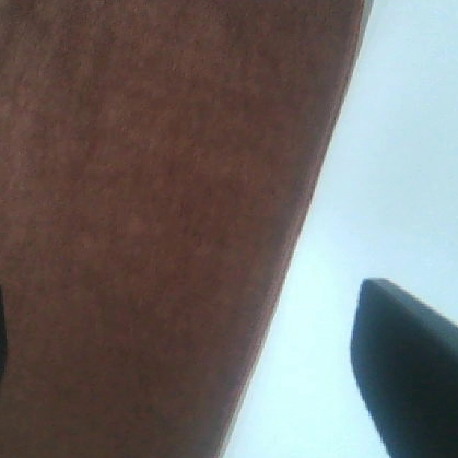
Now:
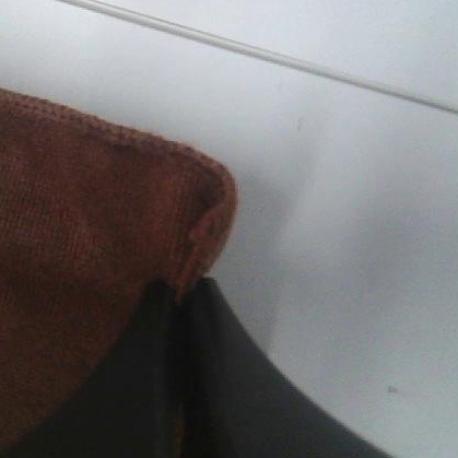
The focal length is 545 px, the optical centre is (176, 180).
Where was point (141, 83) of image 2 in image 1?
out of view
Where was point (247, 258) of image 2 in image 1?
out of view
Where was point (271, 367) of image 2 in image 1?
on the gripper
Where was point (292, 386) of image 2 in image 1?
on the gripper
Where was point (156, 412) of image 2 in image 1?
on the gripper
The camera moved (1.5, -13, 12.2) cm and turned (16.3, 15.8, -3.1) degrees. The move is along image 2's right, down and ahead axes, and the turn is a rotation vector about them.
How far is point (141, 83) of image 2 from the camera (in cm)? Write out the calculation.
In image 1: out of view, so can't triangulate
Depth: about 17.3 cm
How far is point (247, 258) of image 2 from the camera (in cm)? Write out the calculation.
In image 1: out of view, so can't triangulate
Depth: about 16.1 cm
